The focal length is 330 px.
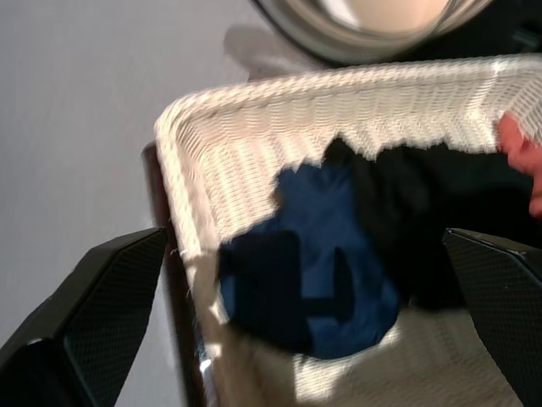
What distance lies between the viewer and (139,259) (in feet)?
0.29

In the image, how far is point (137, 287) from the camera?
0.287 feet

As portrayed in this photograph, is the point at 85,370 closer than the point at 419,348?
Yes

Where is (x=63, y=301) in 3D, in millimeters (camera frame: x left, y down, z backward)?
(42, 19, -67)

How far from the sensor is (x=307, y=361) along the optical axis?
0.872ft

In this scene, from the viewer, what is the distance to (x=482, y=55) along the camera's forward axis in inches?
15.23

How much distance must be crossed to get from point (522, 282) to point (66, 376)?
0.10 meters

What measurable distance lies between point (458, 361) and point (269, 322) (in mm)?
173

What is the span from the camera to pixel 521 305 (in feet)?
0.26

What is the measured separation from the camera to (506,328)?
0.277ft

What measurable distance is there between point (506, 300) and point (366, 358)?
213mm

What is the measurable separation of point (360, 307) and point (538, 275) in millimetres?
170

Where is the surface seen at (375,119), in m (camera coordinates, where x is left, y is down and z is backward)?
(-0.111, -0.091, -0.343)

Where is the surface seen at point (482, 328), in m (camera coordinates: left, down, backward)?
(-0.062, 0.035, -0.094)

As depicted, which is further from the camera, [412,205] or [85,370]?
[412,205]

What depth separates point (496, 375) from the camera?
26.8 cm

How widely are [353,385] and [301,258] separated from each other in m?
0.11

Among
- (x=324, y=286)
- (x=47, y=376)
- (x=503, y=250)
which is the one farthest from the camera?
(x=324, y=286)

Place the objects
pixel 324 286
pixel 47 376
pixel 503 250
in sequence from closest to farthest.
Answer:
1. pixel 47 376
2. pixel 503 250
3. pixel 324 286

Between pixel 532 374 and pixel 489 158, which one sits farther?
pixel 489 158

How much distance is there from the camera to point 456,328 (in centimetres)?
28.6

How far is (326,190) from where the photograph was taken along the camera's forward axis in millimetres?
276

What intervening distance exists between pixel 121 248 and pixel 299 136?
26.5 cm
